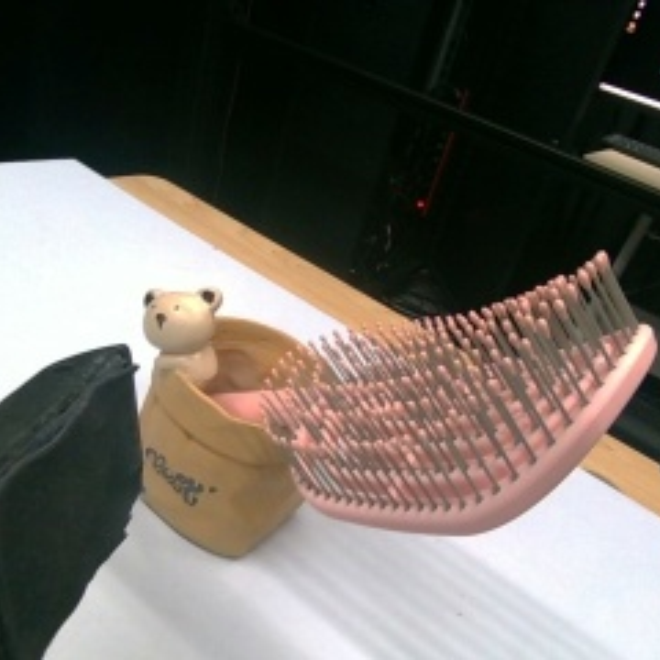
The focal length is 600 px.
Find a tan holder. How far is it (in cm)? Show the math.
Location: (224, 496)
Endpoints: (218, 320), (222, 554)
Span in pixels = √((222 - 218)² + (554 - 320)²) = 234 px
Actual span ≈ 10.0 cm
Depth = focal length × actual span / span in pixels = 600 × 10.0 / 234 = 25.6 cm
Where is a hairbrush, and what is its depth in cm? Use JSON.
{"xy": [433, 416], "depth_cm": 13.7}
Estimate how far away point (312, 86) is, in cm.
148.0
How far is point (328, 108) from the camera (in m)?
1.49
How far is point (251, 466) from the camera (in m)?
0.23
